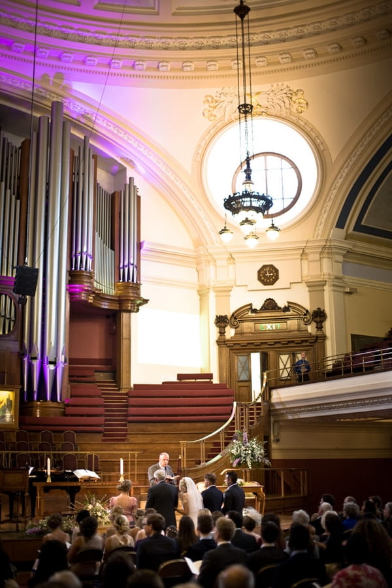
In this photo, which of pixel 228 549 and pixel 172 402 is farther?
pixel 172 402

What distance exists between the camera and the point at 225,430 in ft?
53.0

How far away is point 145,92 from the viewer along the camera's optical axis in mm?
19797

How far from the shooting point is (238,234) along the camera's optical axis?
66.5ft

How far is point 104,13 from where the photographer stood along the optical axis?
733 inches

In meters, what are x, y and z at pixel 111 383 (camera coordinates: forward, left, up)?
(18.50, 2.23, -2.35)

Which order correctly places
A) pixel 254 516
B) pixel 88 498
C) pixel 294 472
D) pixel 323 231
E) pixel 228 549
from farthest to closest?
pixel 323 231
pixel 294 472
pixel 88 498
pixel 254 516
pixel 228 549

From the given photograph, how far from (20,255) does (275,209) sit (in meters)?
8.00

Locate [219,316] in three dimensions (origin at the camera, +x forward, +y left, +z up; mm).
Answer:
(19891, -658, -640)

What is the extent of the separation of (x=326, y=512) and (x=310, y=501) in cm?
1085

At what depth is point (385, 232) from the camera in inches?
815

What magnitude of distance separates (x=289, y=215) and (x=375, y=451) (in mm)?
7046

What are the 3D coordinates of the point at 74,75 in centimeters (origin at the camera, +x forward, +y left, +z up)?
(1905, 331, 594)

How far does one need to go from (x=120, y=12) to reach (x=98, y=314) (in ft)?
26.7

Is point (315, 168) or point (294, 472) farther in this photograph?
point (315, 168)

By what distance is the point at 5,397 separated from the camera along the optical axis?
15.0 metres

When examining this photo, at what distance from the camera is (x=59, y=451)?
42.9ft

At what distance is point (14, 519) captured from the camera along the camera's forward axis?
35.3 feet

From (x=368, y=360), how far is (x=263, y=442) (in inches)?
128

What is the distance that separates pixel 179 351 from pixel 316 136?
728 cm

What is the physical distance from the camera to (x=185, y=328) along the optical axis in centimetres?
2023

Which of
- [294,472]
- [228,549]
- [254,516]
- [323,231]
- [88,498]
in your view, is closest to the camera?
[228,549]
